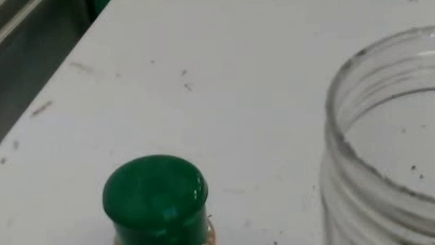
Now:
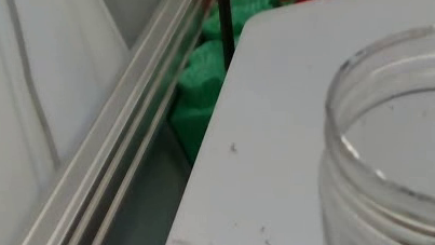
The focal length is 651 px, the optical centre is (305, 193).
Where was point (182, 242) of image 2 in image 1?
[82, 65]
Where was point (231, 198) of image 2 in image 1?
[151, 36]
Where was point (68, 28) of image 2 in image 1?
out of view
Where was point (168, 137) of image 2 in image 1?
[77, 0]
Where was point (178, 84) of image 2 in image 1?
out of view
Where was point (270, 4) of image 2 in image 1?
out of view
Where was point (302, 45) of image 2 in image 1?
out of view
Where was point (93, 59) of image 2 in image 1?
out of view
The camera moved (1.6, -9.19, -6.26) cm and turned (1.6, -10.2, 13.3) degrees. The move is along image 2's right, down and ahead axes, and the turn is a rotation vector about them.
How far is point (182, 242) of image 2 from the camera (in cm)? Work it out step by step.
Match in image 1: (82, 65)
Lens distortion: small
Corrected for the turn = (82, 65) rotated by (-1.6, 10.2, -13.3) degrees = (185, 128)
Shift in y = 128 - 242 = -114 px
Pixels from centre = 128 - 193 = -65 px
Depth = (focal length × move down - pixels from centre × move ahead) / shift = (651 × (-9.19) - (-65) × (-6.26)) / (-114) = (-5982.69 - 406.9) / (-114) = -6389.59 / (-114) = 56.0 cm
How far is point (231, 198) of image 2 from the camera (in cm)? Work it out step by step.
Match in image 1: (151, 36)
Lens distortion: small
Corrected for the turn = (151, 36) rotated by (-1.6, 10.2, -13.3) degrees = (241, 84)
Shift in y = 84 - 198 = -114 px
Pixels from centre = 84 - 193 = -109 px
Depth = (focal length × move down - pixels from centre × move ahead) / shift = (651 × (-9.19) - (-109) × (-6.26)) / (-114) = (-5982.69 - 682.34) / (-114) = -6665.03 / (-114) = 58.5 cm
